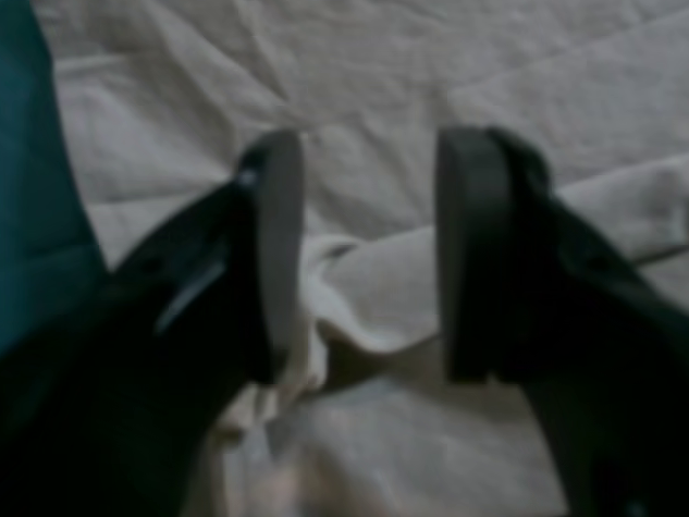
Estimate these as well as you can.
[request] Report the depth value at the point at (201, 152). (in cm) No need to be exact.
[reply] 25
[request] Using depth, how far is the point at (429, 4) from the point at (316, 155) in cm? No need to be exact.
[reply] 8
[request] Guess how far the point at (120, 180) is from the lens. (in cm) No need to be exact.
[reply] 23
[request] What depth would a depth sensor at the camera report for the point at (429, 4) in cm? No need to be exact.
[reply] 25
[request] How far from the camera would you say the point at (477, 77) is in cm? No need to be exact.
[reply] 24
